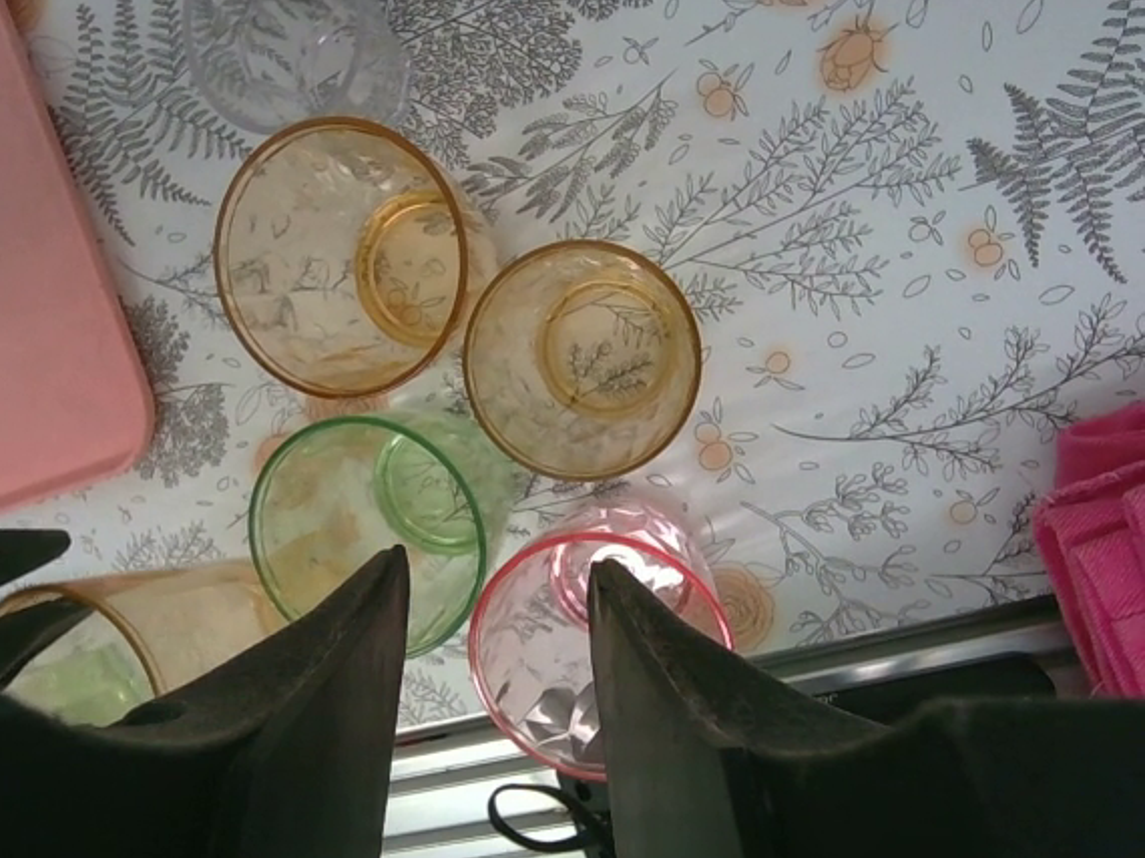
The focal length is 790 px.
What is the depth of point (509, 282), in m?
0.25
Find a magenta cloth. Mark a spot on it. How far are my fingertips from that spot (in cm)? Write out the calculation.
Where the fingertips would meet: pixel (496, 572), depth ~ 14.9 cm
Magenta cloth: pixel (1089, 525), depth ~ 24.0 cm
Ahead = object depth - fingertip depth = 24.0 - 14.9 = 9.1 cm
Right of the fingertips ~ 18.1 cm
Down from the fingertips ~ -0.2 cm
Distance = sqrt(ahead**2 + right**2 + down**2) = sqrt(9.1**2 + 18.1**2 + (-0.2)**2) = 20.3 cm
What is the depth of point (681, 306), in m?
0.23
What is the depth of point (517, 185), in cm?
30.9
